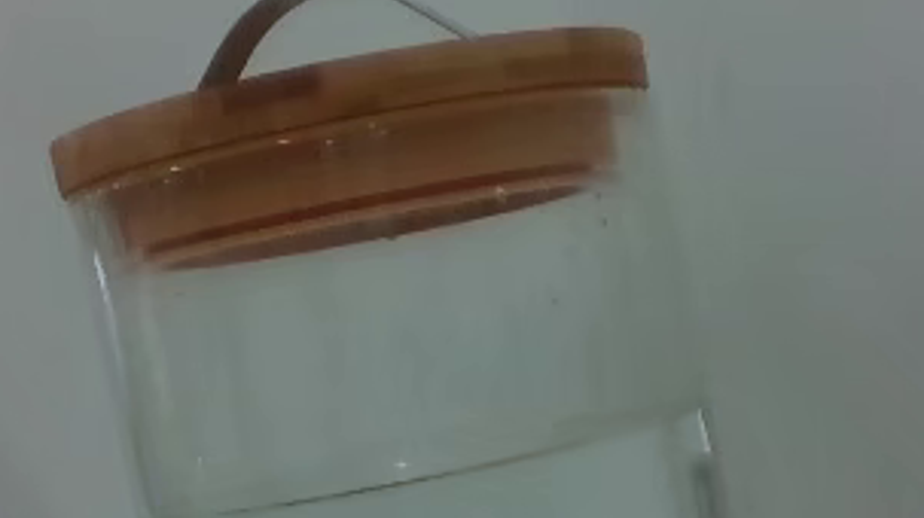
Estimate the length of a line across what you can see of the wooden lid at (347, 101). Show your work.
Actual size ≈ 14.0 cm
Edges: (54, 156), (642, 46)
Size in the image = √((642 - 54)² + (156 - 46)²) = 598 px
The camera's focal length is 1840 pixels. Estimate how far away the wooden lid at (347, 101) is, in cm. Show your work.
Distance from the camera = focal length × actual size / size in the image = 1840 × 14.0 / 598 = 43.1 cm
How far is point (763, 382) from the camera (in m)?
0.584
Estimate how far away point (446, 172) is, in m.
0.407
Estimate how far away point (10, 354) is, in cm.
98.1
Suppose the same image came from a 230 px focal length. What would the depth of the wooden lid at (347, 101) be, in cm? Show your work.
Distance from the camera = focal length × actual size / size in the image = 230 × 14.0 / 598 = 5.4 cm
